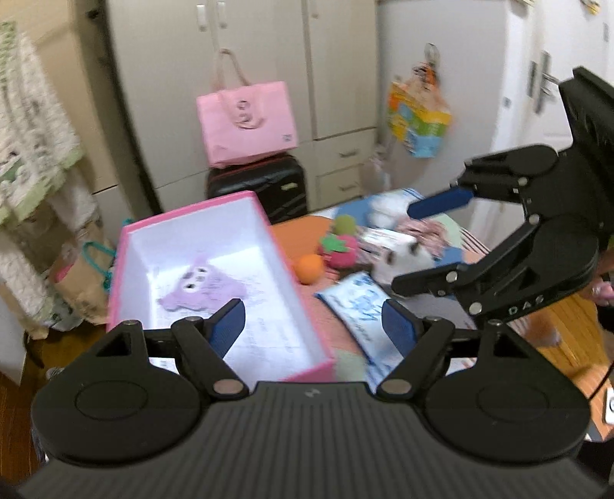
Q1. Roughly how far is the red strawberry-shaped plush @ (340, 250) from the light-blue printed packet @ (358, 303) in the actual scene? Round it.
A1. Around 9 centimeters.

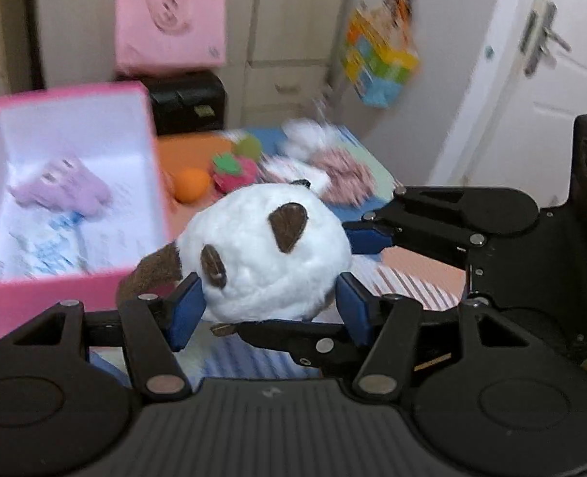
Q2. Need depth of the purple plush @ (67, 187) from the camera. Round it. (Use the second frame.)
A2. Around 34 centimeters.

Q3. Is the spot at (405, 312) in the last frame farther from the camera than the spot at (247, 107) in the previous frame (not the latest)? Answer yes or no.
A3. No.

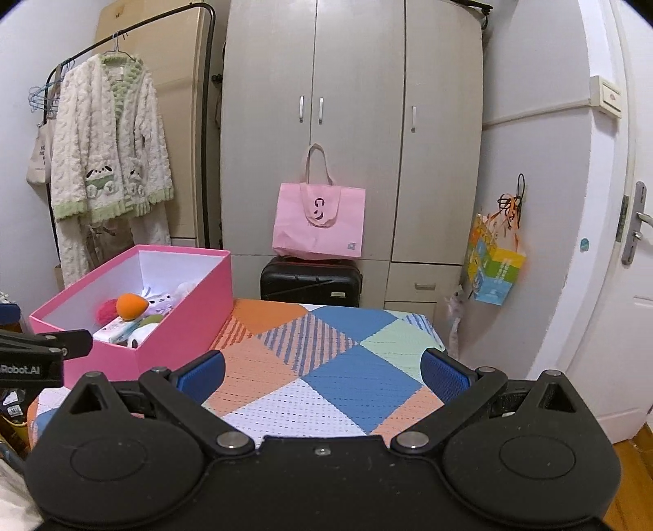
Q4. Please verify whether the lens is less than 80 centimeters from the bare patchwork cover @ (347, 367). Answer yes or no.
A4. Yes.

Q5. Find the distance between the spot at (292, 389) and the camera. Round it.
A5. Around 36 centimeters.

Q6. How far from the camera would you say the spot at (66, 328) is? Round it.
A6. Around 32 centimeters.

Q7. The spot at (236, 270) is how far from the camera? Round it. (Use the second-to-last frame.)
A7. Around 15 centimeters.

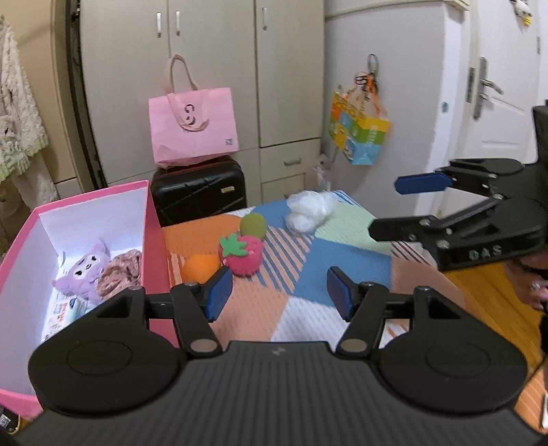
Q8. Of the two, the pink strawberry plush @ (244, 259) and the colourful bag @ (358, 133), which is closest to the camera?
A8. The pink strawberry plush.

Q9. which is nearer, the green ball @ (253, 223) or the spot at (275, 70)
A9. The green ball @ (253, 223).

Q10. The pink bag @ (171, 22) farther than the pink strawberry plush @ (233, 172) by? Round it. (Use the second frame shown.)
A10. Around 40 centimeters.

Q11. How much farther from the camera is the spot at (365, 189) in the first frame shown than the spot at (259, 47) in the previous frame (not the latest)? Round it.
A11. 58 centimeters.

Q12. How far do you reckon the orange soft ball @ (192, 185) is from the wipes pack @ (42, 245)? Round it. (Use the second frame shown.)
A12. Around 18 centimeters.

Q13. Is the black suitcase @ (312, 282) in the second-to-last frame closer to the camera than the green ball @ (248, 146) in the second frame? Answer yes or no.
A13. No.

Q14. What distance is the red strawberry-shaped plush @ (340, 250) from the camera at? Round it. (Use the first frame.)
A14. Around 41 centimeters.

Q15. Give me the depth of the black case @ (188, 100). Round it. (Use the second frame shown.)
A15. Around 90 centimeters.

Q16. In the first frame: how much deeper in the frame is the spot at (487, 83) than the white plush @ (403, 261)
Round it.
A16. Around 31 centimeters.

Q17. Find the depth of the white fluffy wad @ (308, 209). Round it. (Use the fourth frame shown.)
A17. Around 37 centimeters.

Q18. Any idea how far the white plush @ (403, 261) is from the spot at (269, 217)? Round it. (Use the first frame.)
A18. Around 74 centimeters.

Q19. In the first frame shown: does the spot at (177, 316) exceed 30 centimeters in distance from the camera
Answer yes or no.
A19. Yes.

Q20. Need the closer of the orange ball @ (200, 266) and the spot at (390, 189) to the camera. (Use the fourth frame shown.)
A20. The orange ball @ (200, 266).

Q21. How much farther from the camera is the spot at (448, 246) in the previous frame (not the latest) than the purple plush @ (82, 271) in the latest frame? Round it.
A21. 94 centimeters.

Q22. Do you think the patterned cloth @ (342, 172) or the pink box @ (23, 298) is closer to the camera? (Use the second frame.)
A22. The pink box.

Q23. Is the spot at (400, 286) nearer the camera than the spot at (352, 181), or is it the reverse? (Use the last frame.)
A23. The spot at (400, 286).

